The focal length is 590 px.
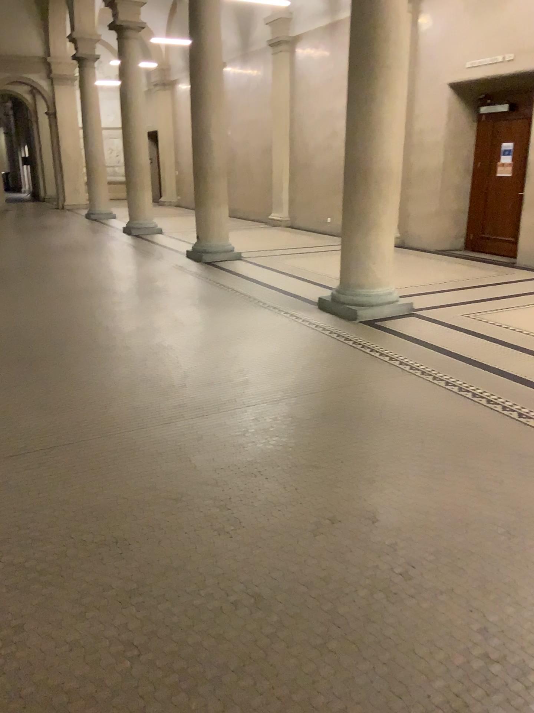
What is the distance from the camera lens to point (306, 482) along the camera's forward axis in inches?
114

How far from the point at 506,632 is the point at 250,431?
177cm

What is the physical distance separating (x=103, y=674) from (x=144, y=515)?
85 centimetres

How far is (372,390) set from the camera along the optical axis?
4.05 m

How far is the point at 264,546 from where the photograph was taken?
2410 mm

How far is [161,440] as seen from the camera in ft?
10.9

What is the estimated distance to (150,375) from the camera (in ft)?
14.0

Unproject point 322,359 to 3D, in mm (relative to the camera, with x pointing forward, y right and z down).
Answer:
(4637, 446, 83)

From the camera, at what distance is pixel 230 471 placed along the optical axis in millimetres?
3000

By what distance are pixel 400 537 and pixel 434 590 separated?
325mm

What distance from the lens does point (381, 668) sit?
1.82 meters

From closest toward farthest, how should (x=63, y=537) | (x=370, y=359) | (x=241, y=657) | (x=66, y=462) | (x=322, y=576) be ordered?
(x=241, y=657) < (x=322, y=576) < (x=63, y=537) < (x=66, y=462) < (x=370, y=359)

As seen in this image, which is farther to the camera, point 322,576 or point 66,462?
point 66,462

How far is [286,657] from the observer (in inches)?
73.6

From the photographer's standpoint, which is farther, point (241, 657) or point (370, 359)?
point (370, 359)

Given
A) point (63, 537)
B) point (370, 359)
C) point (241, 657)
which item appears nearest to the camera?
point (241, 657)

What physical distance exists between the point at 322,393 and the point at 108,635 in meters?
2.32

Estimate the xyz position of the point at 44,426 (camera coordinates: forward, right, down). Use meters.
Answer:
(3.48, -1.30, 0.46)

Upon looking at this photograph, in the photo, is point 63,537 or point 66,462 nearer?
point 63,537

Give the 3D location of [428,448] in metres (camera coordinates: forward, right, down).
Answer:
(3.23, 0.89, 0.54)

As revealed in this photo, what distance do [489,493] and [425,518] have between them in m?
0.41

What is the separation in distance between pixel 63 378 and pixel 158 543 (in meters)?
2.10

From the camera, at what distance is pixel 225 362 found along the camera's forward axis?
4.55 meters
